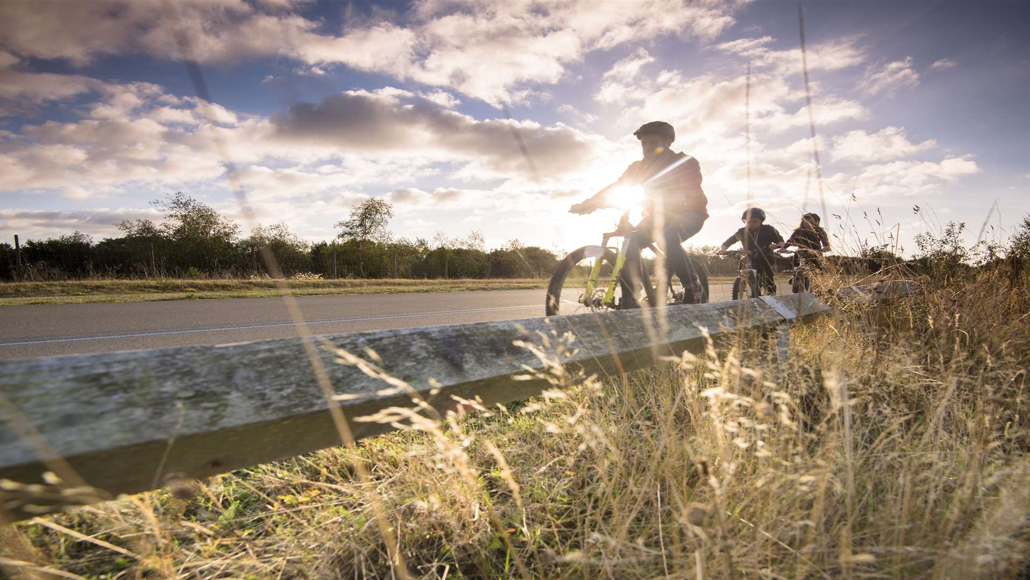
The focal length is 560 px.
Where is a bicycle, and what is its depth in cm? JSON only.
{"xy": [611, 268], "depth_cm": 481.9}
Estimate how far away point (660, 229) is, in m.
4.81
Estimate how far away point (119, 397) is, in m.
1.56
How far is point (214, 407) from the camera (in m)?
1.61
